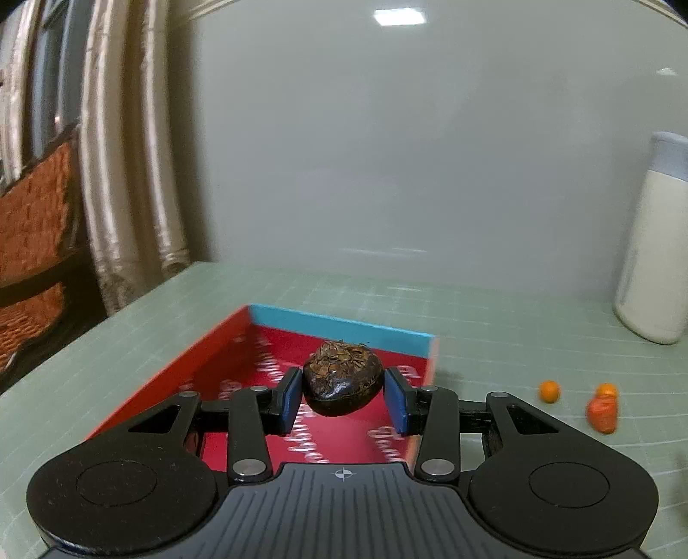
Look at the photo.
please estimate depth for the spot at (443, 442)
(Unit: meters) 0.07 m
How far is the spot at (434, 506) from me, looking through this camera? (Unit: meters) 0.05 m
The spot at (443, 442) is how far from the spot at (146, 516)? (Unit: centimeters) 7 cm
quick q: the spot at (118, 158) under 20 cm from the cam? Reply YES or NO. NO
